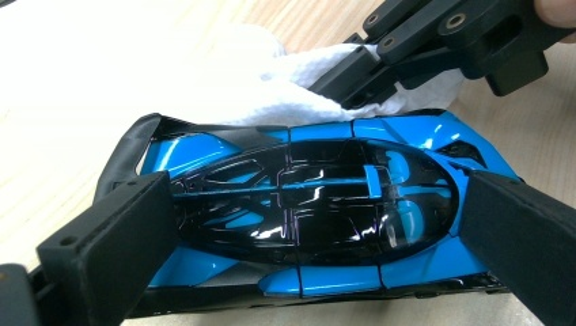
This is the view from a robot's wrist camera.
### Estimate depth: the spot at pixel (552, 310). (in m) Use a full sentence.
The spot at pixel (552, 310) is at a depth of 0.058 metres.

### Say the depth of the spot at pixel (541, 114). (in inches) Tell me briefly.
The spot at pixel (541, 114) sits 5.6 inches from the camera.

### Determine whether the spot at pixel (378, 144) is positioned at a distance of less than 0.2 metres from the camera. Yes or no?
yes

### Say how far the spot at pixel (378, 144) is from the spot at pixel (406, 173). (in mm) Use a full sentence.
The spot at pixel (378, 144) and the spot at pixel (406, 173) sit about 12 millimetres from each other.

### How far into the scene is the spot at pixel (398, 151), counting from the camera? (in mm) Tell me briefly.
The depth of the spot at pixel (398, 151) is 92 millimetres.

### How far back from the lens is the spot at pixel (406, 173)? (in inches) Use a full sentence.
The range from the camera to the spot at pixel (406, 173) is 3.5 inches.

